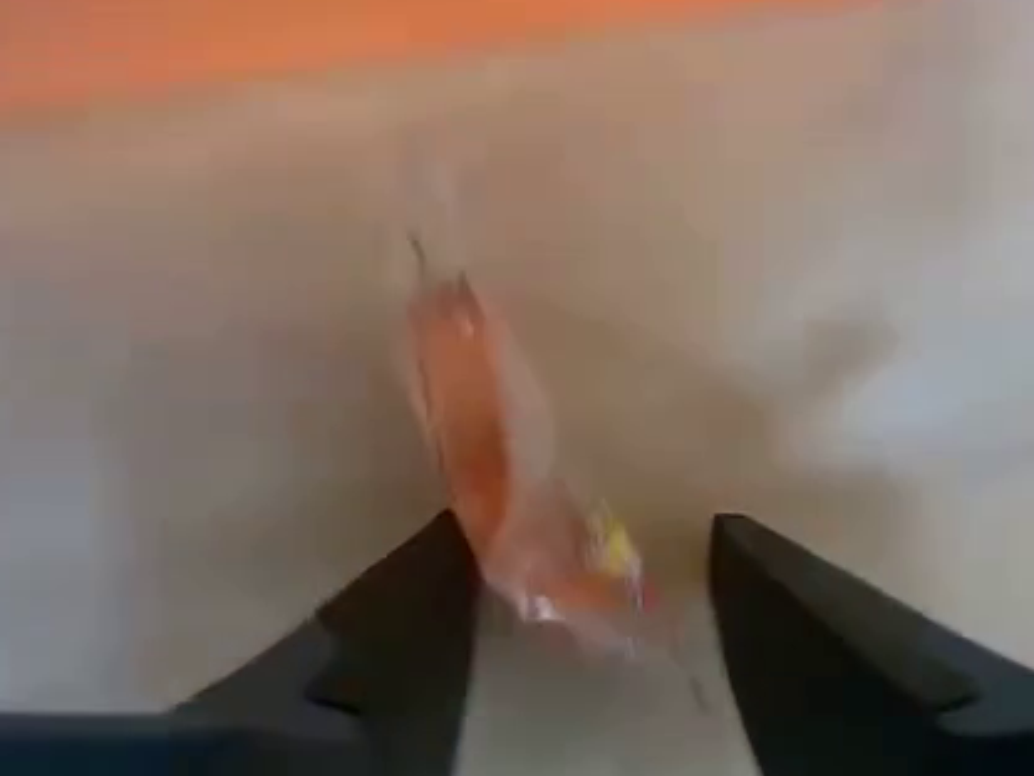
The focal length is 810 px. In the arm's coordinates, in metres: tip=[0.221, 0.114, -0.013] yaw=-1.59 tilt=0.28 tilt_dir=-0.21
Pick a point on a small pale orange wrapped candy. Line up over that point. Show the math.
Small pale orange wrapped candy: at (507, 487)
Spot straight below the gripper: (605, 556)
Error right in the image ≈ -0.013 m
Error up in the image ≈ 0.011 m
Image right, in the arm's axes = (cos(yaw), sin(yaw)) = (cos(-1.59), sin(-1.59)) = (-0.019, -1.000)
Image up, in the arm's axes = (-sin(yaw), cos(yaw)) = (1.000, -0.019)
Move = error right × image right + error up × image up = -0.013 × (-0.019, -1.000) + 0.011 × (1.000, -0.019) = (0.011, 0.013) m
Goal = tip + move = (0.221, 0.114) + (0.011, 0.013) = (0.232, 0.127) m
Distance to move = √(0.011² + 0.013²) = 0.017 m
Lined up to begin with (within 0.02 m)? 0.017 < 0.02, so yes
